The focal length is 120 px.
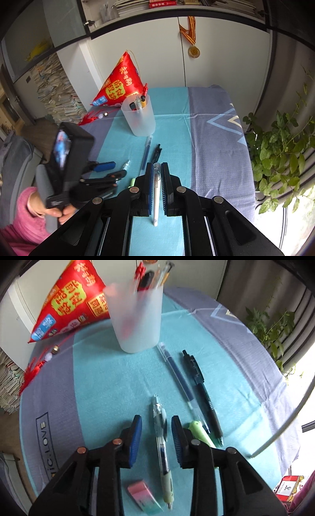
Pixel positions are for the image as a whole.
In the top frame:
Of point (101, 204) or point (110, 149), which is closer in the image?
point (101, 204)

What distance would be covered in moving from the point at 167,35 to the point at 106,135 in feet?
1.752

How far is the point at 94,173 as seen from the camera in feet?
0.910

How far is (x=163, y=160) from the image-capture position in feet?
0.894

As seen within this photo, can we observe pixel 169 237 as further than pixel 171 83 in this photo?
No

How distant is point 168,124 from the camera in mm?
339

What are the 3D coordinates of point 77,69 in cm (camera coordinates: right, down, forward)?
(-50.1, -41.4, 57.0)

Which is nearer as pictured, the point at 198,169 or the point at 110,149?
the point at 198,169

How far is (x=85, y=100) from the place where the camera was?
0.773 meters

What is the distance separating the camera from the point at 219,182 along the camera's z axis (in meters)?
0.213

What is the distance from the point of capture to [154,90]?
476 mm

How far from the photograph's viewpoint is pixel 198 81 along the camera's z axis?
61.6 cm

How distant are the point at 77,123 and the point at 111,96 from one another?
43.97 inches

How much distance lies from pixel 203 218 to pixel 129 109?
28.6 centimetres

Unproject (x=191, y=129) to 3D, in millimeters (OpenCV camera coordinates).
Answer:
(93, -13, 314)

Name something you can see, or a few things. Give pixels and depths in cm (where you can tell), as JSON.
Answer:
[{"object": "red pyramid-shaped cushion", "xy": [122, 86], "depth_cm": 34.9}, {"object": "white pen", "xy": [156, 195]}, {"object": "leafy plant", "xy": [283, 153]}]

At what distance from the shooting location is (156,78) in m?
0.649

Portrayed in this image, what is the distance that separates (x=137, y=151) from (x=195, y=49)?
21.04 inches
